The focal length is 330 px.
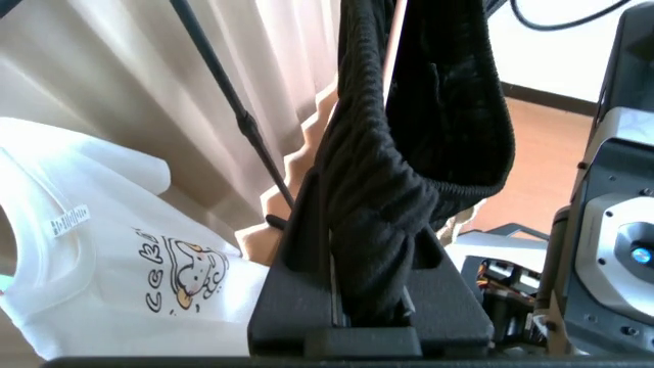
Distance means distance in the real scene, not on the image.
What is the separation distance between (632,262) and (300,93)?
1.177 meters

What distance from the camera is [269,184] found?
140.7cm

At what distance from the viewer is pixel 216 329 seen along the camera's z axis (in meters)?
0.532

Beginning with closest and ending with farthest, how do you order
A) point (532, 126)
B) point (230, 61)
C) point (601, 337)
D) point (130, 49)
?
point (601, 337) → point (130, 49) → point (230, 61) → point (532, 126)

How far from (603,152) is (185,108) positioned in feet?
2.648

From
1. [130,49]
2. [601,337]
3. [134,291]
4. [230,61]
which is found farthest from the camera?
[230,61]

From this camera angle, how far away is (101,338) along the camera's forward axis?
31.2 centimetres

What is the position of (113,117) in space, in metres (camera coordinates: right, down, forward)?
(-0.424, -0.131, 0.660)

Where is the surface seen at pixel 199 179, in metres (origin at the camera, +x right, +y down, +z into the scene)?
(-0.364, -0.010, 0.960)

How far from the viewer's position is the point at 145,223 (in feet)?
2.004

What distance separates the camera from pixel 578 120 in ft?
4.662

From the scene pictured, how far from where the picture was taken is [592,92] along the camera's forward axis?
52.26 inches

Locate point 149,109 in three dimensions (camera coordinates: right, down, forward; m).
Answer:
(-0.359, -0.148, 0.675)

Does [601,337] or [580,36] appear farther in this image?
[580,36]

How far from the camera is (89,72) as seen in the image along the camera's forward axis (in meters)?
0.557

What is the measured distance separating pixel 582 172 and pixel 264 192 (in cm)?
114.9

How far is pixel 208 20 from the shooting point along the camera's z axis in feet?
2.458

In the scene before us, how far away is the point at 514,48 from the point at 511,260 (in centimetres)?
87.5

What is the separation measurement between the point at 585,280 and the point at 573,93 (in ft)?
4.393

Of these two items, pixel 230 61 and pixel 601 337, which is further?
pixel 230 61

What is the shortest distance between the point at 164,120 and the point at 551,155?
4.704 feet

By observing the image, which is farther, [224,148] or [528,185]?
[528,185]

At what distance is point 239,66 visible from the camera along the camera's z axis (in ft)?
3.043
